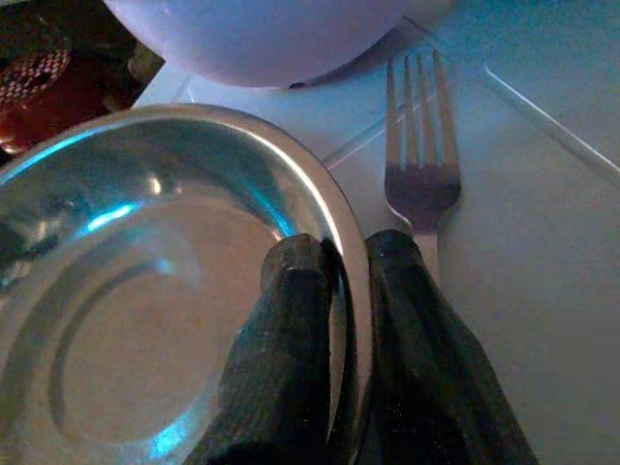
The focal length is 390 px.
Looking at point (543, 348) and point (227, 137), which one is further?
point (227, 137)

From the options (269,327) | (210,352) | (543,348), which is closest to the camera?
(269,327)

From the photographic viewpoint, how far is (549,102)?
0.122 m

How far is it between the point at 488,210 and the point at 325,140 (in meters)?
0.066

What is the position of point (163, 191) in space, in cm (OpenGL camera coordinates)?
(-5.6, 1.4, -14.9)

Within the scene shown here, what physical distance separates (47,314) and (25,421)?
0.115 feet

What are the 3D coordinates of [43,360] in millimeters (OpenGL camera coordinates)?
(-89, -44, -131)

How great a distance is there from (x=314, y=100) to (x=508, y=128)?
0.079 m

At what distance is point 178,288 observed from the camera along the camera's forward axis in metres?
0.133

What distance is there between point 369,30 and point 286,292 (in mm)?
124

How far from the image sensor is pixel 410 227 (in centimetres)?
11.6

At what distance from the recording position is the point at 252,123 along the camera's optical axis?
0.380ft

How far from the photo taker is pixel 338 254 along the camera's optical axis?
8.7 cm

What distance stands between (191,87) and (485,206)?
0.542ft

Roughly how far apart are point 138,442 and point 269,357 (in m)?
0.078

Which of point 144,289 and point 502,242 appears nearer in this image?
point 502,242

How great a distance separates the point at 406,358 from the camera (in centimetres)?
6.2

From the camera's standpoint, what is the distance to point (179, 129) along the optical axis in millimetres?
127

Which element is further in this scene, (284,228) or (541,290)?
(284,228)

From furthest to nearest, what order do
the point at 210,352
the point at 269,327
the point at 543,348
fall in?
the point at 210,352 > the point at 543,348 > the point at 269,327

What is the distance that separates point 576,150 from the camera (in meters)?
0.111

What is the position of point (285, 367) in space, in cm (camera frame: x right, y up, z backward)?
(-0.4, -2.1, -5.9)

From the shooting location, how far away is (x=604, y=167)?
0.347 feet
